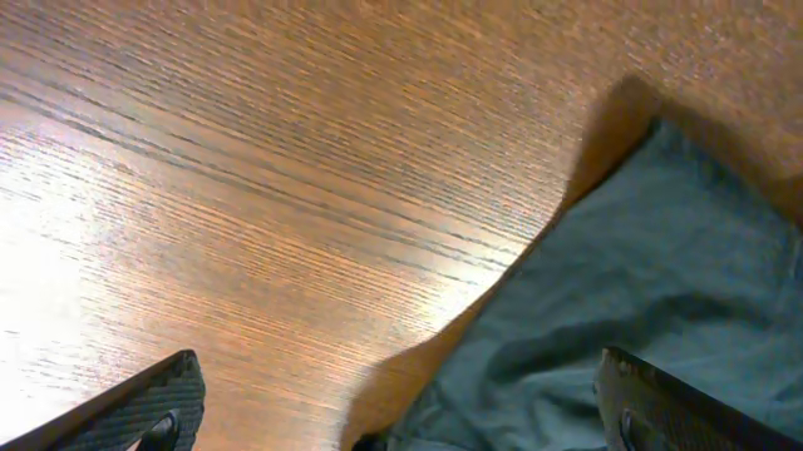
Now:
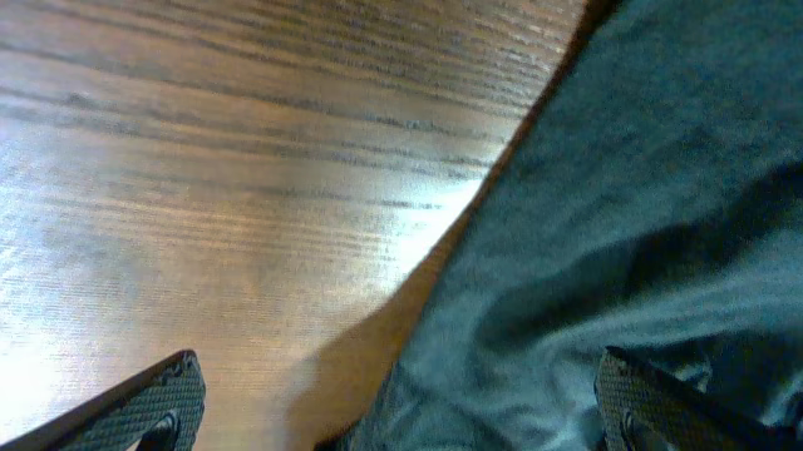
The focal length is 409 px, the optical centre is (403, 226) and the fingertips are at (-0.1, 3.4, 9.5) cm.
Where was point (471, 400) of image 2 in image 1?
[475, 416]
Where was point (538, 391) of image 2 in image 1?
[522, 417]
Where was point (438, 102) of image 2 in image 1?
[482, 229]
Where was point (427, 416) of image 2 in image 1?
[446, 419]
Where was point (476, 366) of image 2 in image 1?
[482, 392]
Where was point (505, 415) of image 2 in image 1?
[497, 432]
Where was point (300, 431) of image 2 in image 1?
[357, 421]
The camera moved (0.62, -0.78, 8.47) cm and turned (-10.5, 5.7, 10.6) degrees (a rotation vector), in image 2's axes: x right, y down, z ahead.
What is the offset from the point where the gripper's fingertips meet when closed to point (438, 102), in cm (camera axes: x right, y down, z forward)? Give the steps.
Match in image 1: (482, 229)
Lens distortion: small
With the camera's turn undone = (482, 229) rotated by (10.5, -5.7, -10.6) degrees = (434, 143)
Parallax in y = 143 - 102 = 41 px
Pixels from centre = 143 - 226 = -83 px
Depth = (focal length * move down - pixels from centre * move ahead) / parallax = (409 * (-0.78) - (-83) * 8.47) / 41 = (-319.02 - (-703.01)) / 41 = 383.99 / 41 = 9.4 cm
Right of the camera = (x - centre x) * depth / focal length = (438 - 403) * 9.4 / 409 = 0.8 cm
Down from the camera = (y - centre y) * depth / focal length = (102 - 226) * 9.4 / 409 = -2.8 cm
Offset = (right, down, depth) - fingertips = (0.8, -2.8, 9.4) - (-0.1, 3.4, 9.5) = (0.9, -6.2, -0.1) cm
If I closed now, would that point be between the fingertips? no
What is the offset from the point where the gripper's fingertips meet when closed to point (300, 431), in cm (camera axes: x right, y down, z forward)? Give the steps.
Match in image 1: (357, 421)
Lens distortion: small
With the camera's turn undone = (357, 421) rotated by (10.5, -5.7, -10.6) degrees = (348, 346)
Parallax in y = 346 - 431 = -85 px
Pixels from centre = 346 - 226 = 120 px
Depth = (focal length * move down - pixels from centre * move ahead) / parallax = (409 * (-0.78) - 120 * 8.47) / (-85) = (-319.02 - 1016.4) / (-85) = -1335.42 / (-85) = 15.7 cm
Right of the camera = (x - centre x) * depth / focal length = (300 - 403) * 15.7 / 409 = -4.0 cm
Down from the camera = (y - centre y) * depth / focal length = (431 - 226) * 15.7 / 409 = 7.9 cm
Offset = (right, down, depth) - fingertips = (-4.0, 7.9, 15.7) - (-0.1, 3.4, 9.5) = (-3.9, 4.5, 6.2) cm
If I closed now, would that point be between the fingertips? no
